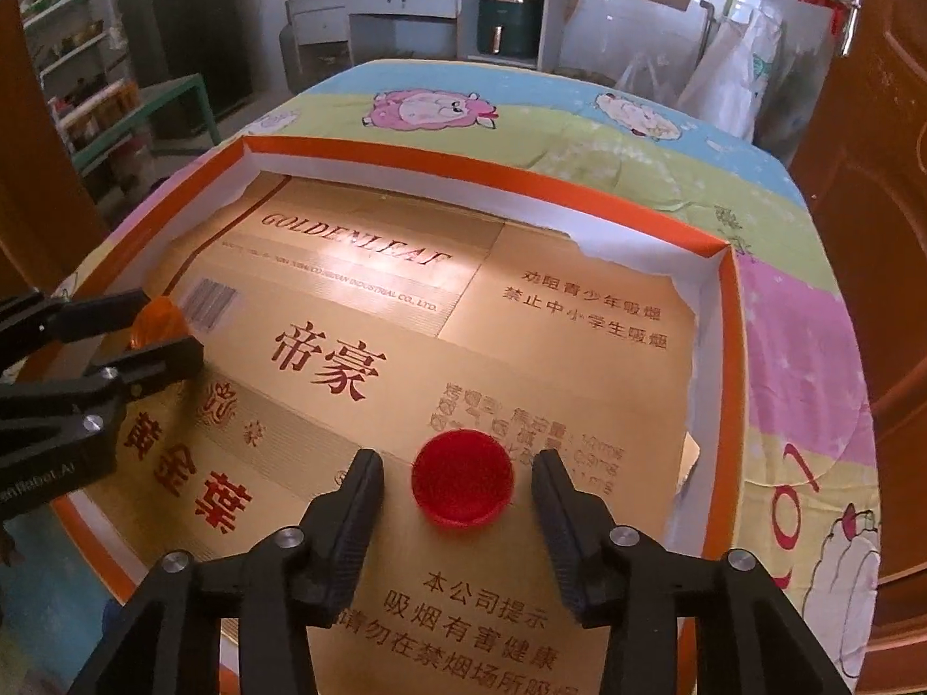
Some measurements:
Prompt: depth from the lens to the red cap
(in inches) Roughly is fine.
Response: 5 in.

